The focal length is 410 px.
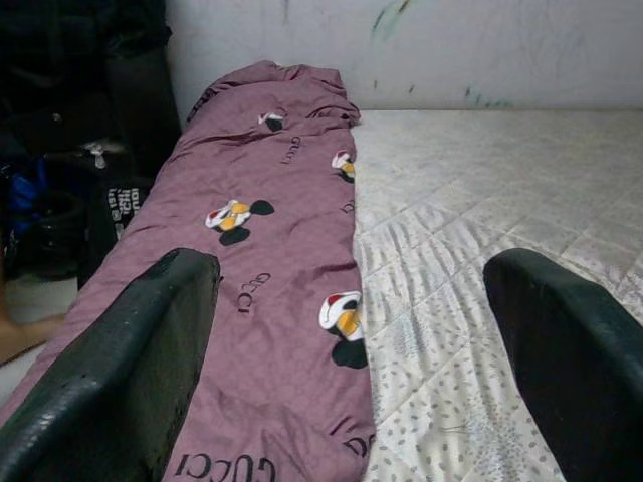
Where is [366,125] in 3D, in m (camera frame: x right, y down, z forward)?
(0.130, -0.334, 1.210)

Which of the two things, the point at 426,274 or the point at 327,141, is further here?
the point at 327,141

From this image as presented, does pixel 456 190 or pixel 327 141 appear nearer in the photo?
pixel 456 190

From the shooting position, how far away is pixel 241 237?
728 mm

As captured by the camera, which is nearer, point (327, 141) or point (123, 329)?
point (123, 329)

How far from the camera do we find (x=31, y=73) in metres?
0.925

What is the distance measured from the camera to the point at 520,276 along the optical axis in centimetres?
8.6

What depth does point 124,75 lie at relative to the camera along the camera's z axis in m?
1.022

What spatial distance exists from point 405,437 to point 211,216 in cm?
52.4

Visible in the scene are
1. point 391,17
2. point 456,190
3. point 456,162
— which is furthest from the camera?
point 391,17

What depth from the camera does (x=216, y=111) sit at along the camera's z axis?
3.646 ft

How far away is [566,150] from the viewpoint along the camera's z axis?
1.055 meters

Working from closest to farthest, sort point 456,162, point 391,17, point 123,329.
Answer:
point 123,329, point 456,162, point 391,17

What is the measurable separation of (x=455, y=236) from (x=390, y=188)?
20.5cm

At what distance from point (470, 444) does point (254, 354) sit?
0.267 meters

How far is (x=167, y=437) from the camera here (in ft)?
0.238

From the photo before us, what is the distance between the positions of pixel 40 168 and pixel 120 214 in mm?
254

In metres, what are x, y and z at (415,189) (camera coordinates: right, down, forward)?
(0.202, -0.105, 0.890)

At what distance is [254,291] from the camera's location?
60.7cm

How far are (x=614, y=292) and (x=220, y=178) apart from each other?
0.751 metres

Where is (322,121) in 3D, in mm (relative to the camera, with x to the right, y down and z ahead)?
(-1, -317, 1110)

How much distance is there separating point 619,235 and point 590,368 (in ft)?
2.768

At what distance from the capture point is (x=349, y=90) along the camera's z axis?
4.293 ft
